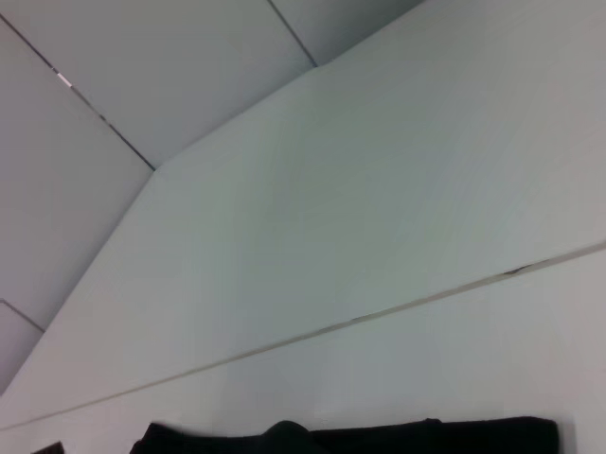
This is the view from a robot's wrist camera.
Input: Give me the range from the camera to the point at (156,158). In mm, please.
Output: Looks like 1109 millimeters.
Input: Give me the range from the camera to the point at (579,434). In mm, please.
Output: Looks like 255 millimeters.
Input: Give me the range from the camera to the point at (205,310). In mm, please.
Output: Looks like 571 millimeters.
Input: Give me the range from the camera to the black shirt at (379,439). In mm, please.
Output: Looks like 316 millimeters.
Input: Give me the range from the camera to the pale panelled wall at (142,84). In mm, please.
Output: Looks like 1013 millimeters.
